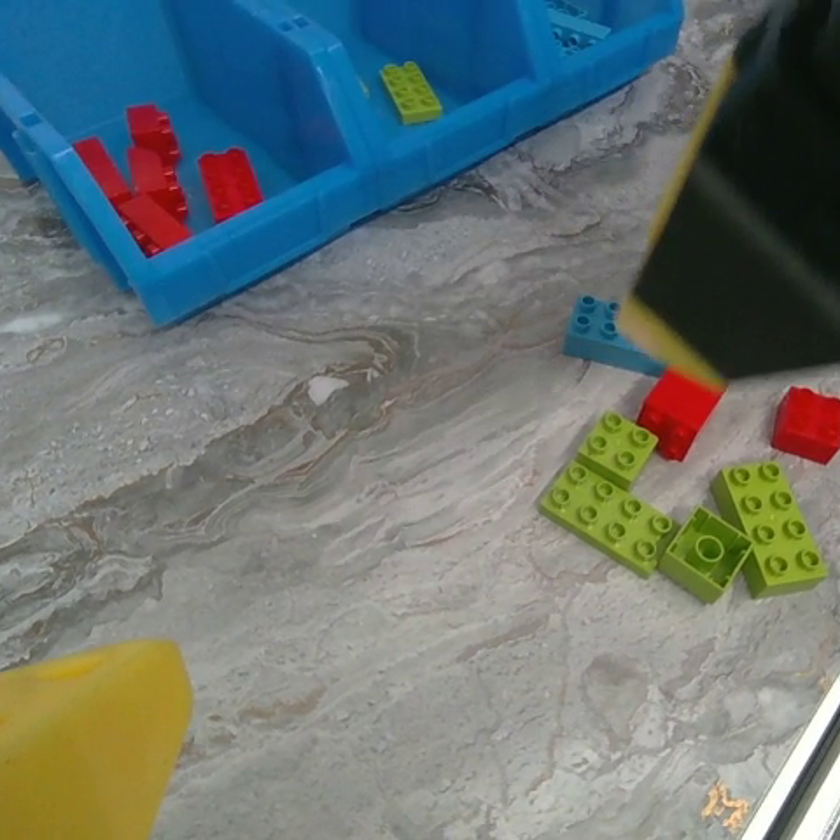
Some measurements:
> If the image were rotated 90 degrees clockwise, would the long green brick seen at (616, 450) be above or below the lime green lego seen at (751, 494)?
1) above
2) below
1
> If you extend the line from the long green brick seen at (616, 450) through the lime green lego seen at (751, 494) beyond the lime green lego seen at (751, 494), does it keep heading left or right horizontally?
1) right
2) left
1
